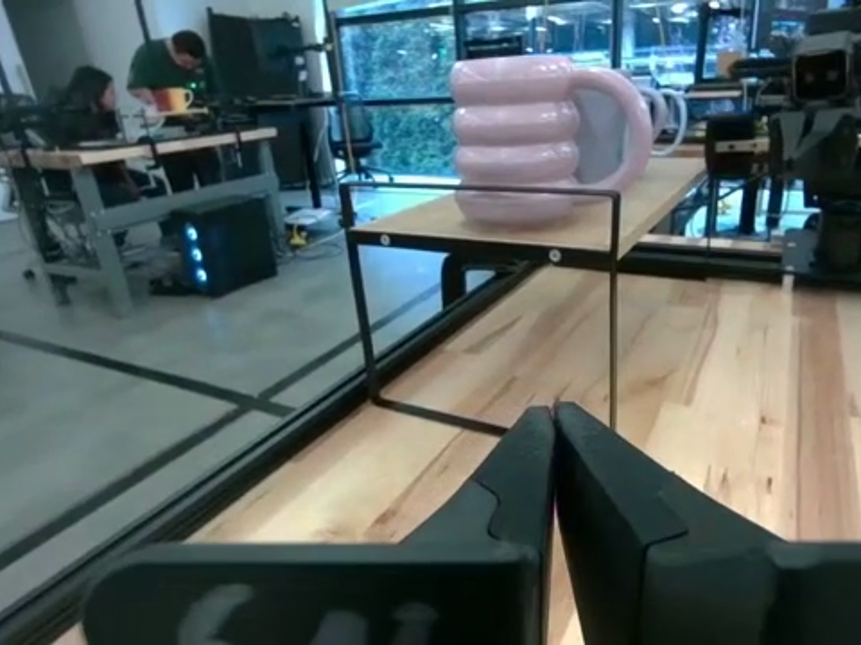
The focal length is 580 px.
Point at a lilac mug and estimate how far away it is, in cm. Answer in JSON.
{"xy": [517, 117], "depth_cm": 37.2}
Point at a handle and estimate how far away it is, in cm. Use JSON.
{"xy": [598, 79], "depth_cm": 36.1}
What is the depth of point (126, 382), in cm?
241.1
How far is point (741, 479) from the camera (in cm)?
37.2
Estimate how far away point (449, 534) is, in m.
0.060
